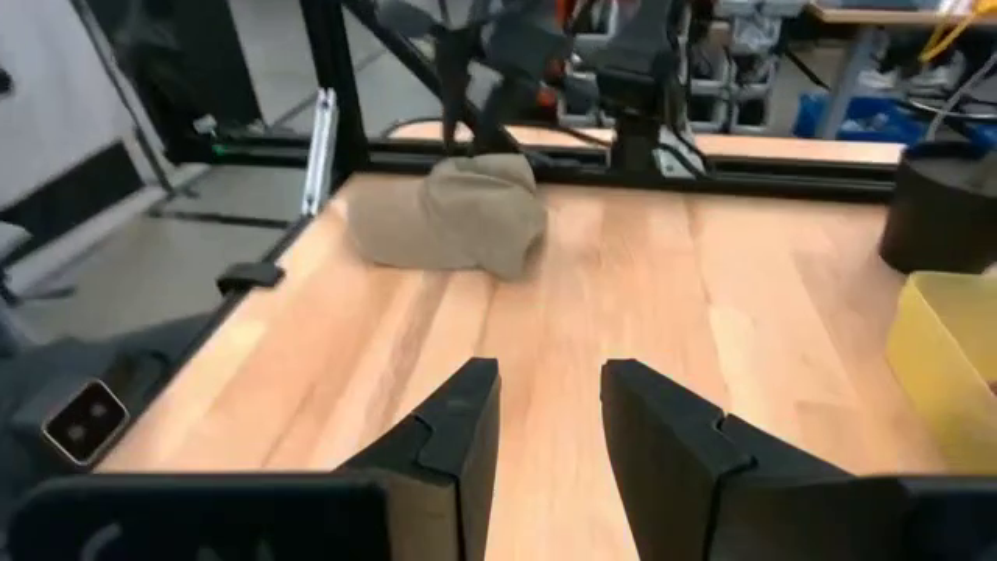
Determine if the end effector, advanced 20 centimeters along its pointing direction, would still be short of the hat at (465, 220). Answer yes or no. Yes
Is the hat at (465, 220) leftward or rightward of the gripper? I'd say left.
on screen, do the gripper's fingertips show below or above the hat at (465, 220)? The gripper's fingertips appear below the hat at (465, 220) in the 2D image.
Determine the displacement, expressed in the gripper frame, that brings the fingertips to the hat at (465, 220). It's 4.6 centimeters left, 5.5 centimeters down and 37.4 centimeters forward.
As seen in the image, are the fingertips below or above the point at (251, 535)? The fingertips appear above the point at (251, 535) in the image.
